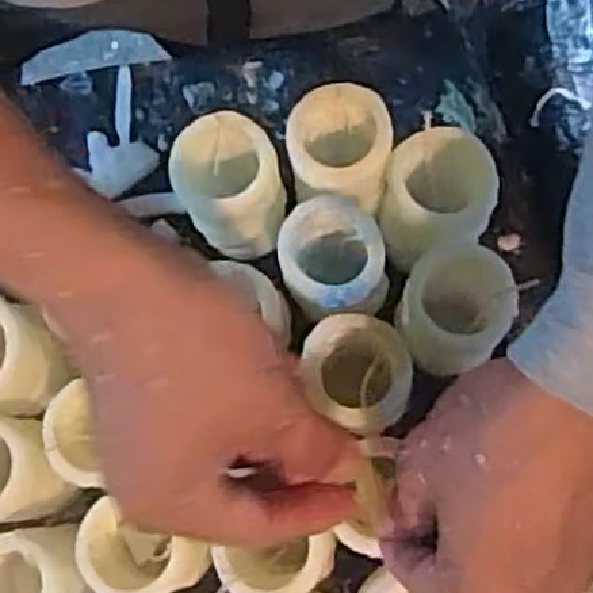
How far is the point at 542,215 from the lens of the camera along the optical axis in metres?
0.556

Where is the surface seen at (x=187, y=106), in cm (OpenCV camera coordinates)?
(-6.5, -11.4, 56.3)

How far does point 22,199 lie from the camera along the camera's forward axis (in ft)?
0.983

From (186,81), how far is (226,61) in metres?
0.028

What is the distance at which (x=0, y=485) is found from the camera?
42.3 centimetres

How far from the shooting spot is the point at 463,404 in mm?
320

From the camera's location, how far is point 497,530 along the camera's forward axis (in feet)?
1.002

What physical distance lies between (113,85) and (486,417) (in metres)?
0.350

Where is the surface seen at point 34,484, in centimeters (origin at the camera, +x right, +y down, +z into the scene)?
(-12.1, 8.7, 43.2)

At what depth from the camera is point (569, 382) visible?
29.2cm

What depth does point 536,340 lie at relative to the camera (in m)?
0.308

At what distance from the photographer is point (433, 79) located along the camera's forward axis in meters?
0.560

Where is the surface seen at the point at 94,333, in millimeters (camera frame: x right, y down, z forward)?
(-66, 12, 305)

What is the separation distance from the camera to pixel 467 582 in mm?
311

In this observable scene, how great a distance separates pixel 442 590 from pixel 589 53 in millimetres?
364
